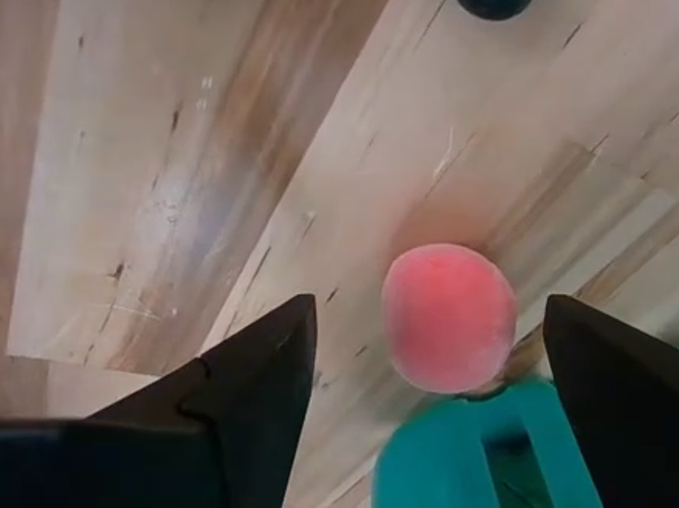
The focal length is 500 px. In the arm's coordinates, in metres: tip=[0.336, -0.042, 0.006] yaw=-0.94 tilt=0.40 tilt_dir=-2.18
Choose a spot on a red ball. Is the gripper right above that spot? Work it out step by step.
Red ball: at (448, 304)
Where the gripper would land: (441, 320)
Error right in the picture ~ 0.001 m
Error up in the picture ~ 0.008 m
Picture right, in the arm's axes = (cos(yaw), sin(yaw)) = (cos(-0.94), sin(-0.94)) = (0.590, -0.808)
Picture up, in the arm's axes = (-sin(yaw), cos(yaw)) = (0.808, 0.590)
Move = error right * picture right + error up * picture up = 0.001 * (0.590, -0.808) + 0.008 * (0.808, 0.590) = (0.007, 0.004) m
Goal = tip + move = (0.336, -0.042) + (0.007, 0.004) = (0.343, -0.038) m
Distance to move = sqrt(0.007**2 + 0.004**2) = 0.008 m
Lined up (within 0.02 m)? 0.008 < 0.02, so yes
